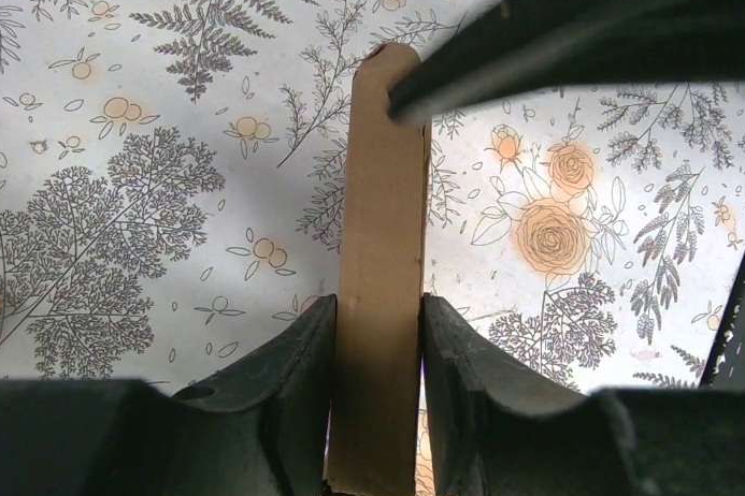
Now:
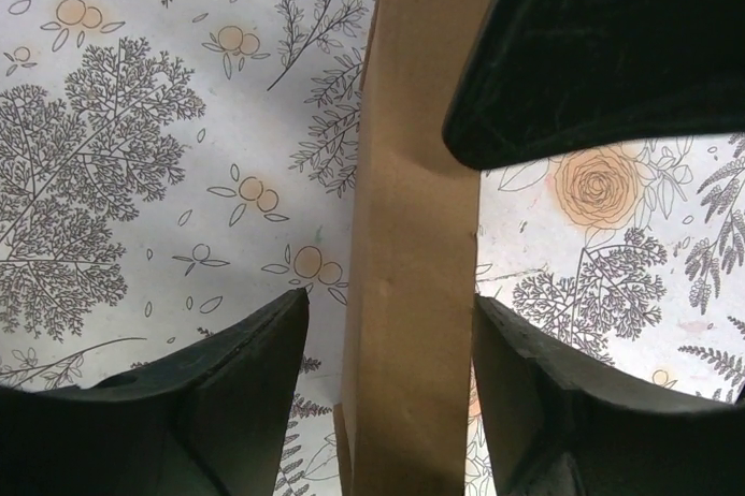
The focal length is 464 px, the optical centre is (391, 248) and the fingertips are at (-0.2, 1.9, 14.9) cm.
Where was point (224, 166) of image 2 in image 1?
[240, 230]
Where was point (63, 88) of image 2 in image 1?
[106, 168]
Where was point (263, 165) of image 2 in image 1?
[274, 228]
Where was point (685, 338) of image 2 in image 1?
[637, 366]
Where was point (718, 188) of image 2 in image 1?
[650, 238]
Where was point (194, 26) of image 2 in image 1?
[216, 117]
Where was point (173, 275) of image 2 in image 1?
[195, 324]
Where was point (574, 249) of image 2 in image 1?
[537, 292]
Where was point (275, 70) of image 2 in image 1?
[283, 151]
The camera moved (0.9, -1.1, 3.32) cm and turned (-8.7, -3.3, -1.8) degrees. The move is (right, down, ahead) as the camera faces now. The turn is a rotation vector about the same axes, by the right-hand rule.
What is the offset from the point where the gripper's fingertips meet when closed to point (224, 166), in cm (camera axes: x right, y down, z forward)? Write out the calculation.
Match in image 1: (240, 230)
Lens distortion: small
Without the rotation = (240, 230) rotated by (8.7, 3.3, 1.8) degrees = (268, 155)
Parallax in x = 268 − 224 = 44 px
Pixels from centre = 268 − 391 = -123 px
Depth = (focal length × move right − pixels from centre × move ahead) / parallax = (464 × 0.9 − (-123) × 3.32) / 44 = (417.6 − (-408.36)) / 44 = 825.96 / 44 = 18.8 cm
Right of the camera = (x − centre x) × depth / focal length = (224 − 391) × 18.8 / 464 = -6.8 cm
Down from the camera = (y − centre y) × depth / focal length = (166 − 248) × 18.8 / 464 = -3.3 cm
Offset = (right, down, depth) − fingertips = (-6.8, -3.3, 18.8) − (-0.2, 1.9, 14.9) = (-6.6, -5.2, 3.9) cm
Between the fingers? no
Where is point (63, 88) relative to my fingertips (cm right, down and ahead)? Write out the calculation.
Match in image 1: (106, 168)
Lens distortion: small
Without the rotation = (106, 168) rotated by (8.7, 3.3, 1.8) degrees = (135, 88)
Parallax in x = 135 − 63 = 72 px
Pixels from centre = 135 − 391 = -256 px
Depth = (focal length × move right − pixels from centre × move ahead) / parallax = (464 × 0.9 − (-256) × 3.32) / 72 = (417.6 − (-849.92)) / 72 = 1267.52 / 72 = 17.6 cm
Right of the camera ≈ -12.6 cm
Down from the camera ≈ -6.2 cm
Offset = (right, down, depth) − fingertips = (-12.6, -6.2, 17.6) − (-0.2, 1.9, 14.9) = (-12.4, -8.1, 2.7) cm
Between the fingers? no
